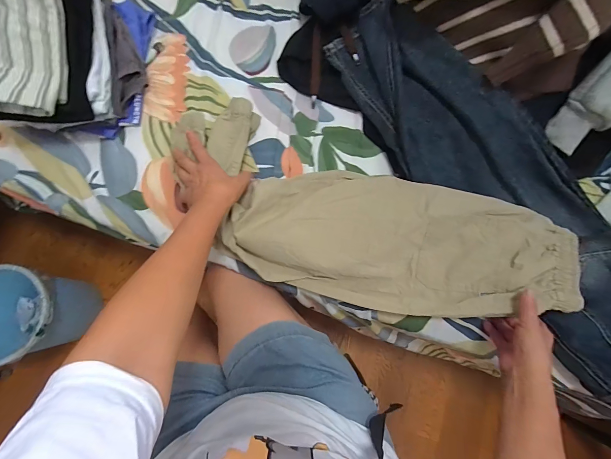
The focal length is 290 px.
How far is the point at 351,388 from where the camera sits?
1.487 feet

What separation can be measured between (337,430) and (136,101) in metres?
0.626

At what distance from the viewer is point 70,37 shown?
0.465 meters

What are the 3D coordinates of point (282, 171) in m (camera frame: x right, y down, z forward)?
(-0.042, -0.106, 0.533)

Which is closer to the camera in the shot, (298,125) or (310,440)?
(310,440)

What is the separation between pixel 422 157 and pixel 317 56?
0.288m

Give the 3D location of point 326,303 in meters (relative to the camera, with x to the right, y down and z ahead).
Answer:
(0.039, 0.136, 0.532)

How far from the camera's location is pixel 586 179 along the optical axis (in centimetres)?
54.1

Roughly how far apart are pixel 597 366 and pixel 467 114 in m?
0.450

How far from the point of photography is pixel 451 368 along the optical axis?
3.125ft

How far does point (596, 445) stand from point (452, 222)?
100.6cm

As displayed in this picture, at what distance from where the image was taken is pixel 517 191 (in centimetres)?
49.8

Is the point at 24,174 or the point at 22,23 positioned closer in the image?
the point at 22,23

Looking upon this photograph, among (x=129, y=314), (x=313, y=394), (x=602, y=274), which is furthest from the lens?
(x=602, y=274)

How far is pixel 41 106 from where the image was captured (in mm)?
427

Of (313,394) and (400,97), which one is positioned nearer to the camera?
(313,394)

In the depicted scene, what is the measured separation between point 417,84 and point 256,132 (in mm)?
294

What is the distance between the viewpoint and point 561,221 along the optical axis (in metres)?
0.519

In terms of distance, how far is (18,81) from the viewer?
17.07 inches

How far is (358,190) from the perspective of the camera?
0.490m

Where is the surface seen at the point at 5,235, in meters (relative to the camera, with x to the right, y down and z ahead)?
(-1.066, 0.021, 1.032)

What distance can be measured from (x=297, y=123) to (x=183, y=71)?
24.3cm

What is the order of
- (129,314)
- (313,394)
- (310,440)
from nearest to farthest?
(129,314)
(310,440)
(313,394)
